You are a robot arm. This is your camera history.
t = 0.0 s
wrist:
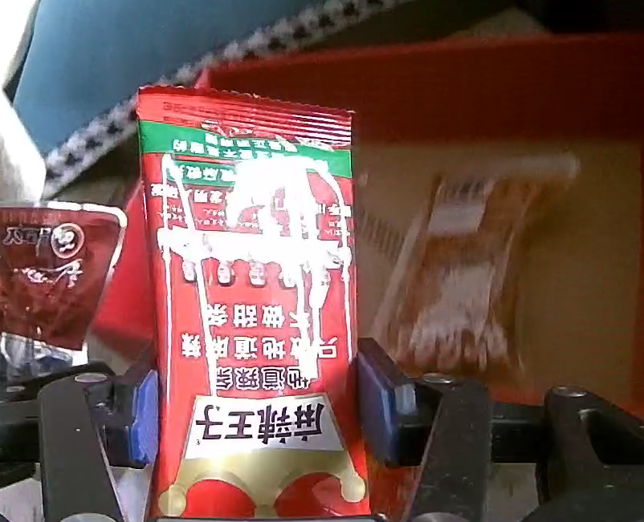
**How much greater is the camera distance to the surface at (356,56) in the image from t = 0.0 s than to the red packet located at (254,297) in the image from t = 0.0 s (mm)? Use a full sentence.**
The range offset of the surface at (356,56) in the image from t = 0.0 s beyond the red packet located at (254,297) in the image from t = 0.0 s is 190 millimeters.

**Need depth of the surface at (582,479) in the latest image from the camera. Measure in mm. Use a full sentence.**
The depth of the surface at (582,479) in the latest image is 67 millimeters.

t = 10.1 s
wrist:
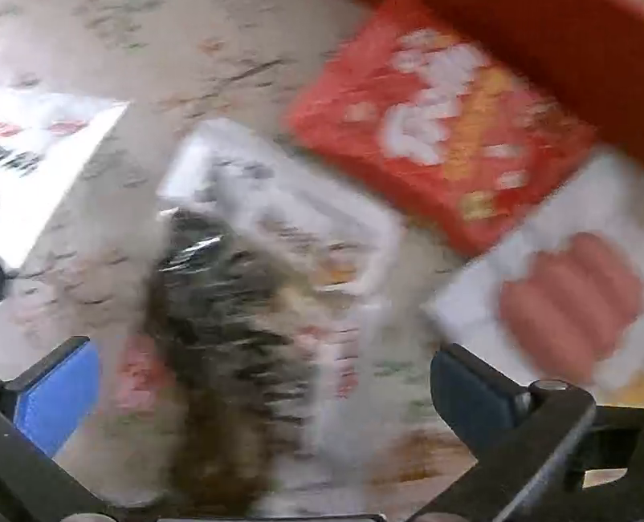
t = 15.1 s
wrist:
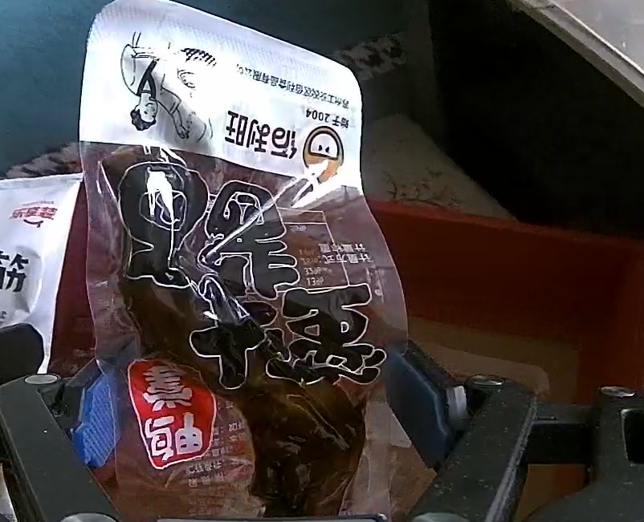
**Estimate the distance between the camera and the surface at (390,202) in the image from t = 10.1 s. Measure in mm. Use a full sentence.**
The distance between the lens and the surface at (390,202) in the image from t = 10.1 s is 205 millimeters.

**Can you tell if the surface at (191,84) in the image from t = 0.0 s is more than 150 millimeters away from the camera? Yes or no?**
Yes.

